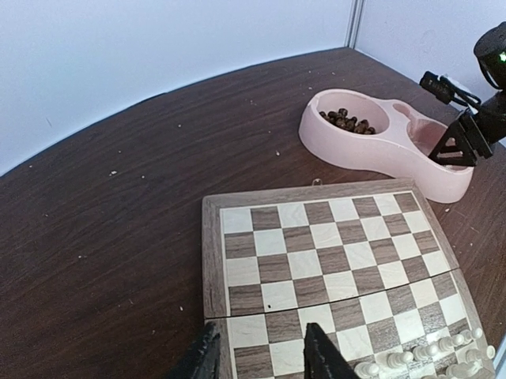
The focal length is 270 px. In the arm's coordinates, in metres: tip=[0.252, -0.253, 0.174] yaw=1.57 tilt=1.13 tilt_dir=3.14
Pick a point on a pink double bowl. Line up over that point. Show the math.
Pink double bowl: at (396, 151)
Going straight down, the gripper lands at: (259, 364)
Error right in the picture ≈ 0.192 m
Error up in the picture ≈ 0.255 m
Picture right, in the arm's axes = (cos(yaw), sin(yaw)) = (cos(1.57), sin(1.57)) = (0.001, 1.000)
Picture up, in the arm's axes = (-sin(yaw), cos(yaw)) = (-1.000, 0.001)
Move = error right × picture right + error up × picture up = 0.192 × (0.001, 1.000) + 0.255 × (-1.000, 0.001) = (-0.255, 0.192) m
Target = tip + move = (0.252, -0.253) + (-0.255, 0.192) = (-0.003, -0.061) m
Distance to move = √((-0.255)² + 0.192²) = 0.319 m
Lined up to begin with (within 0.02 m)? 0.319 ≥ 0.02, so no
